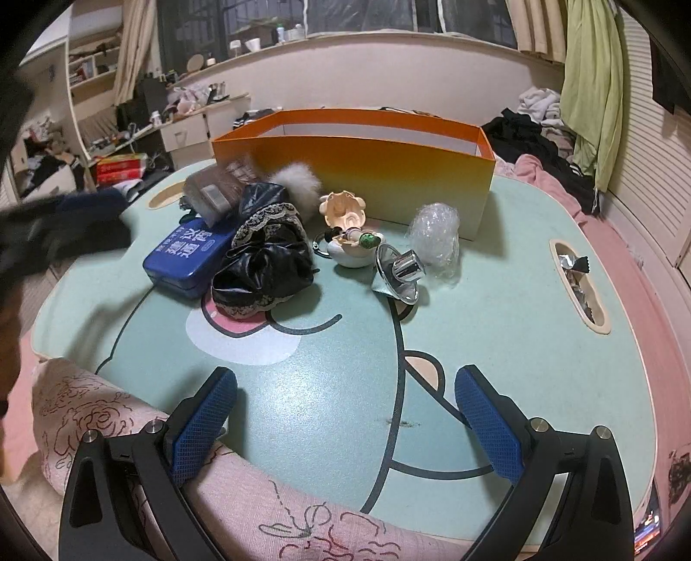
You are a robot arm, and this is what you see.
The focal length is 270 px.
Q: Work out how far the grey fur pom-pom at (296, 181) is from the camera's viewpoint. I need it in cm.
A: about 17.0 cm
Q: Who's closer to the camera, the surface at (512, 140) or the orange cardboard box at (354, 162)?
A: the orange cardboard box at (354, 162)
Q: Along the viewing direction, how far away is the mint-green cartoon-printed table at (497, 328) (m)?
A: about 0.128 m
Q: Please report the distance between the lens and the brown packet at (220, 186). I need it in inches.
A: about 6.4 in
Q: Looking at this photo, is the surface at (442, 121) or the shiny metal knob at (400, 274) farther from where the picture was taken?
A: the surface at (442, 121)
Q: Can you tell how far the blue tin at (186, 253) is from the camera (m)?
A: about 0.153 m
